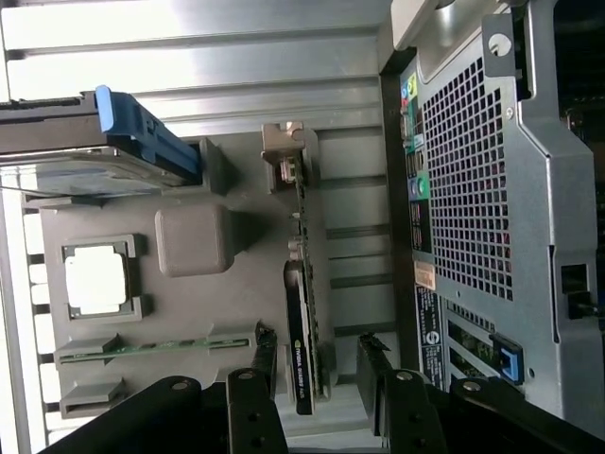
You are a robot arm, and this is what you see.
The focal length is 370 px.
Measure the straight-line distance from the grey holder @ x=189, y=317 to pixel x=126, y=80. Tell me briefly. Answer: Roughly 19.3 centimetres in a straight line.
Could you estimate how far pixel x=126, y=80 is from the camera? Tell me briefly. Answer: 29.1 centimetres, roughly.
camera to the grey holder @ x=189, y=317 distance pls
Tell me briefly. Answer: Somewhere near 29.0 centimetres.
